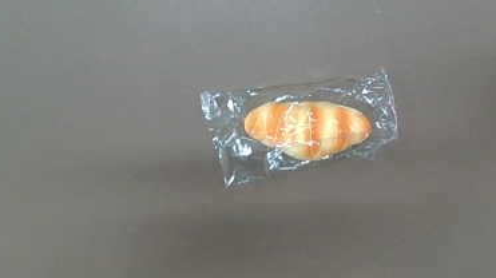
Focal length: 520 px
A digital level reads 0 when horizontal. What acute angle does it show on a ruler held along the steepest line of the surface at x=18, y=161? approx. 0 deg
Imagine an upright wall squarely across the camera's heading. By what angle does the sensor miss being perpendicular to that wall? approx. 10 deg
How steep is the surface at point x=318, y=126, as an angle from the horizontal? approx. 7 deg
